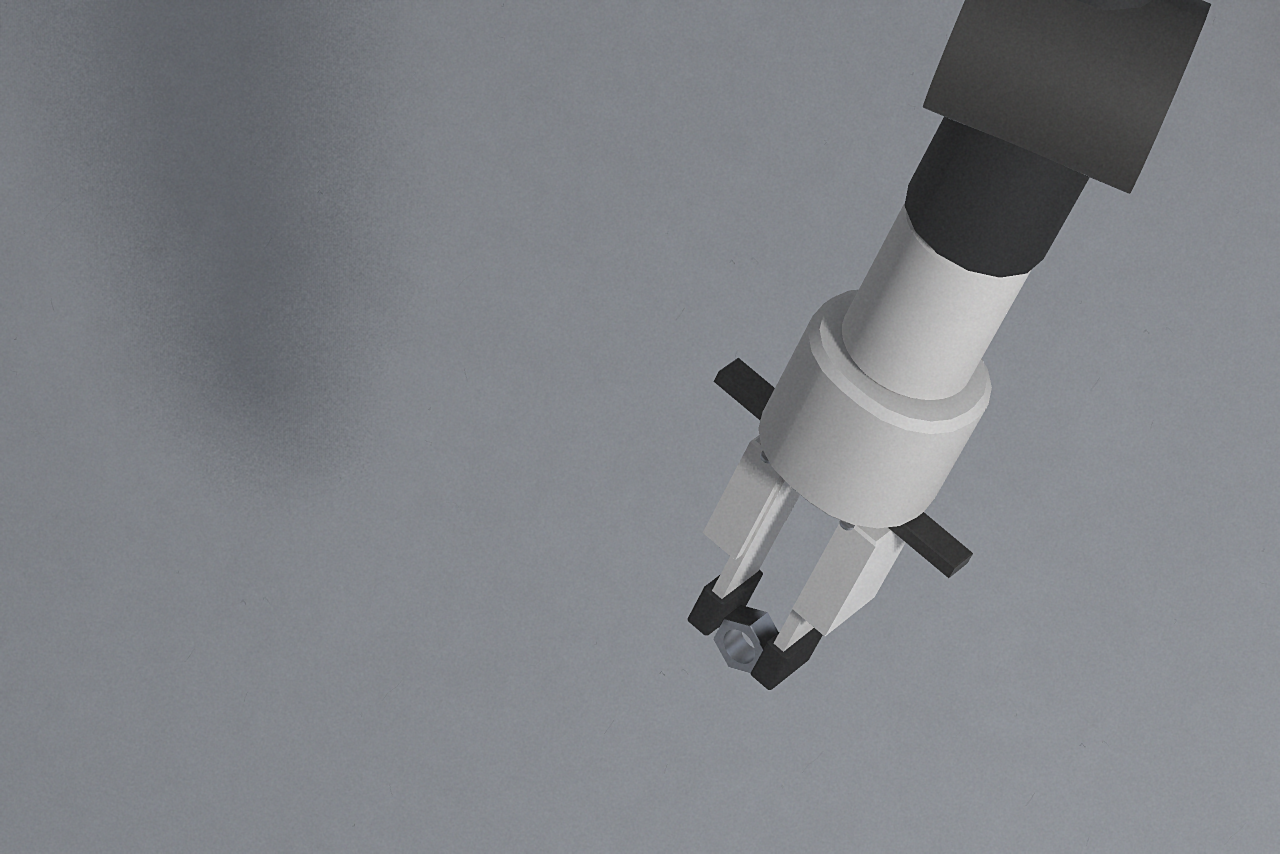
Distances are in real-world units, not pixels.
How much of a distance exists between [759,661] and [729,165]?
433mm

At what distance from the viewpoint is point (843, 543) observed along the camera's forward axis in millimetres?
1375

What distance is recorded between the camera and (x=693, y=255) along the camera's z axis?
5.930 feet

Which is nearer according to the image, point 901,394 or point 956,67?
point 956,67

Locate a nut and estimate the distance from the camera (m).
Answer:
[734,639], 1.446 m

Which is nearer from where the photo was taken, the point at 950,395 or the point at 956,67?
the point at 956,67

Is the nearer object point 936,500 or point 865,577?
point 865,577

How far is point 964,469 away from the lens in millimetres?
1793

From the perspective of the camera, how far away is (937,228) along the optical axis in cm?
128.5

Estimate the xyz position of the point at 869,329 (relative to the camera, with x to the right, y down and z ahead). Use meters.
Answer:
(0.071, -0.030, 1.321)

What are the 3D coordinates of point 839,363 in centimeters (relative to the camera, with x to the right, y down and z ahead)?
(6.2, -2.0, 133.2)

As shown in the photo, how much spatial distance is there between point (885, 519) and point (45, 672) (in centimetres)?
53.8

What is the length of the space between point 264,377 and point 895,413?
53.0 centimetres

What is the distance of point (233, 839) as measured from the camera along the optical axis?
176.7cm

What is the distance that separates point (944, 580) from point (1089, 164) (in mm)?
558

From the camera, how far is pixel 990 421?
5.894ft

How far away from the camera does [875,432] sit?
1.33 meters

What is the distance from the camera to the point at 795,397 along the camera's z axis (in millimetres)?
1346
